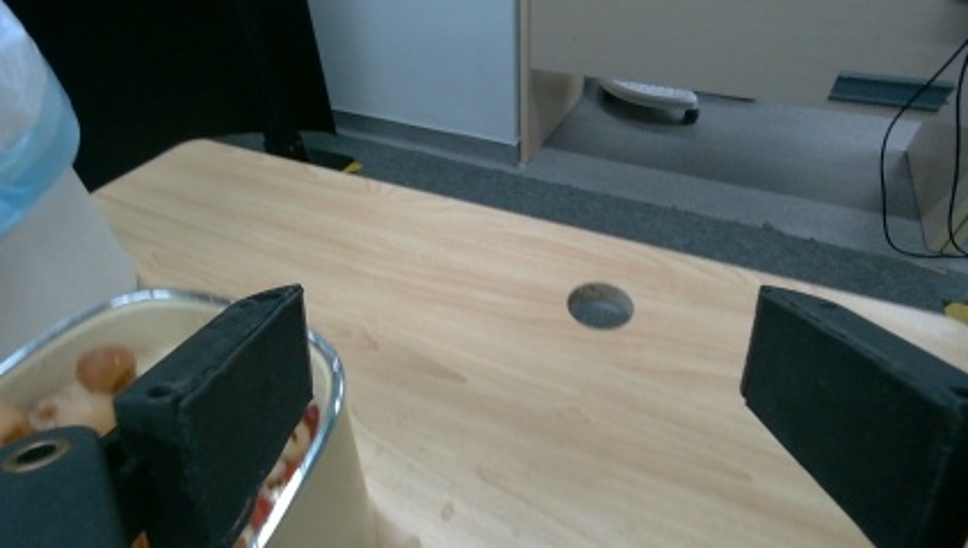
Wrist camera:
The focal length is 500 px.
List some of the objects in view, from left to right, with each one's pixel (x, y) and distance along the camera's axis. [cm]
white trash bin: [60, 259]; 31.2 cm
brown round object: [108, 368]; 21.4 cm
black cloth: [142, 78]; 143.5 cm
cream metal bucket: [325, 503]; 17.3 cm
white power strip: [640, 94]; 180.7 cm

